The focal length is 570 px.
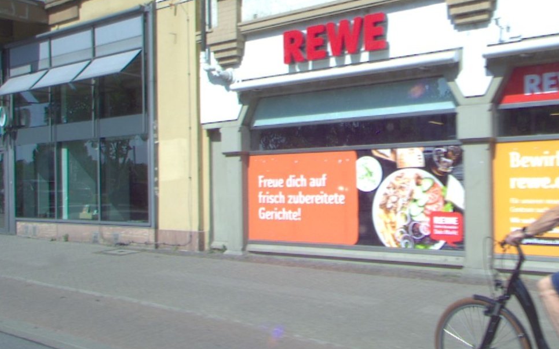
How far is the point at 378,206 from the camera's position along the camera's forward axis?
29.7 feet

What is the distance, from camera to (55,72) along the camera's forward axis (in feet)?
45.1

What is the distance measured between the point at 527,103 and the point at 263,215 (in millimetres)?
5082

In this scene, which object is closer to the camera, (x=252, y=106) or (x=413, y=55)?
(x=413, y=55)

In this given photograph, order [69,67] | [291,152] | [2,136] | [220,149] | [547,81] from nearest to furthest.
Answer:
[547,81] → [291,152] → [220,149] → [69,67] → [2,136]

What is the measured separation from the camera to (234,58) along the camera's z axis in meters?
10.6

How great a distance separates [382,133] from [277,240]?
596cm

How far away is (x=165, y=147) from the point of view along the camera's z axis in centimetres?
1198

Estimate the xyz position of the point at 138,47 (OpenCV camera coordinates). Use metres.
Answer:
(-2.87, -2.52, 12.13)

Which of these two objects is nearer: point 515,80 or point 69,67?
point 515,80

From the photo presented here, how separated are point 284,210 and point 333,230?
1090mm

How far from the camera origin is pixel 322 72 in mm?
9151

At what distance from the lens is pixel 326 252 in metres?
9.59

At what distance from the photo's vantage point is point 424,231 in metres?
8.51

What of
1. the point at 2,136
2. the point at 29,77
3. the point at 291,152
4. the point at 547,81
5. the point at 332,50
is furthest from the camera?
the point at 2,136

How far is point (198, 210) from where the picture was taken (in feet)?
37.2

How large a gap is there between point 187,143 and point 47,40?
527 centimetres

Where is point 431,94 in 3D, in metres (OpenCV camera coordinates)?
(2.32, -1.17, 8.47)

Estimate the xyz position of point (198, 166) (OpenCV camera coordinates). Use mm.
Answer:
(-1552, -153, 11382)

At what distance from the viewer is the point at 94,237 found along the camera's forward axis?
1332cm

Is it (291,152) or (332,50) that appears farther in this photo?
(291,152)

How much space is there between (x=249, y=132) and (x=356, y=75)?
8.75ft

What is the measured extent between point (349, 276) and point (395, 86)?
2959mm
